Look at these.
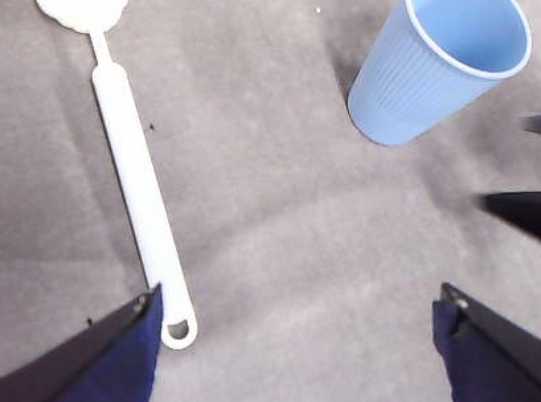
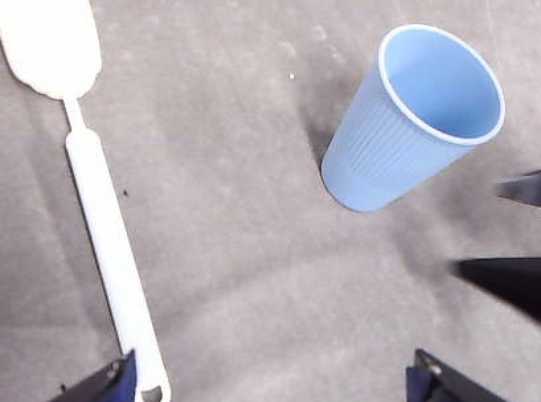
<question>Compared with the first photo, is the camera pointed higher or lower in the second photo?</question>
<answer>higher</answer>
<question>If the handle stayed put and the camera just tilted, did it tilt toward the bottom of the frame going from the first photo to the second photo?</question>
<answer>no</answer>
